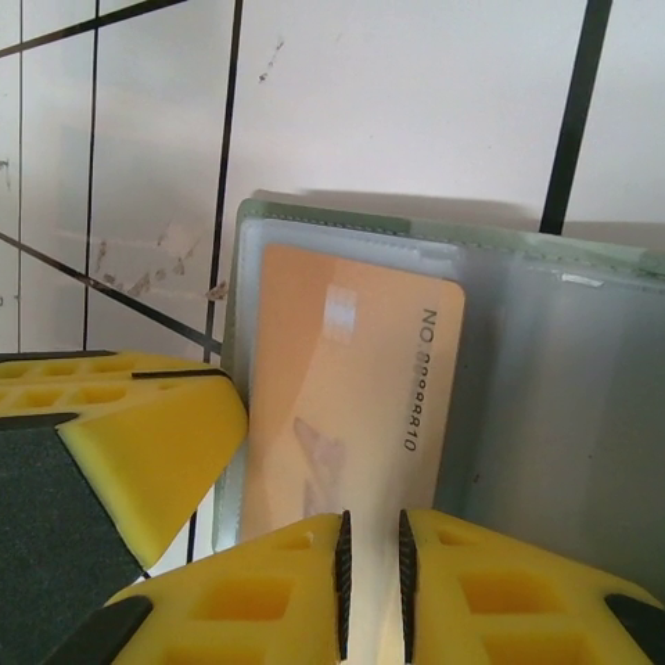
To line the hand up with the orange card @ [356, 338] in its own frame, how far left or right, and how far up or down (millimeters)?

Go 4 millimeters left and 26 millimeters up.

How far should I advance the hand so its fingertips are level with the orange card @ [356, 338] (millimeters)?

It's 24 millimeters.

